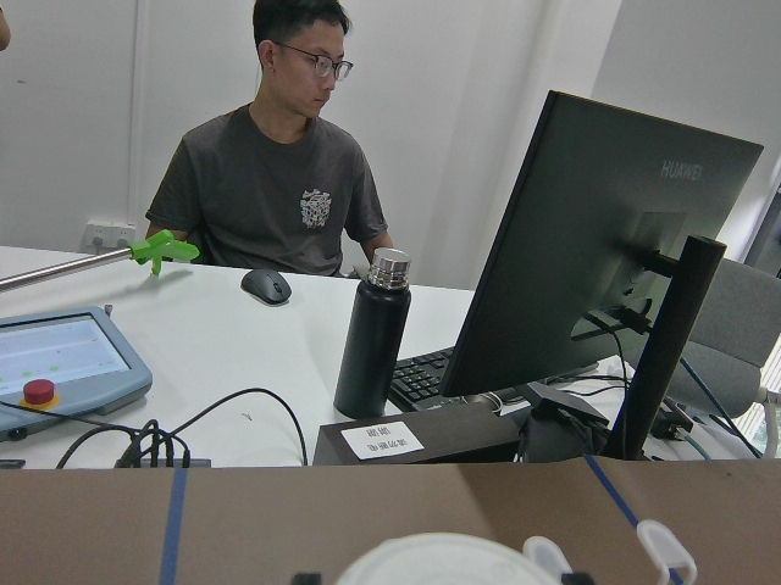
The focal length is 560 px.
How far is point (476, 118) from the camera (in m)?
2.306
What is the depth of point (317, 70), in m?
1.196
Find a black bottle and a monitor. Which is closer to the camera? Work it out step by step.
Black bottle: at (381, 305), depth ≈ 68.2 cm
Monitor: at (614, 188), depth ≈ 56.7 cm
Comparison: 56.7 < 68.2
Closer: monitor
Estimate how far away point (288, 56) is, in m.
1.177
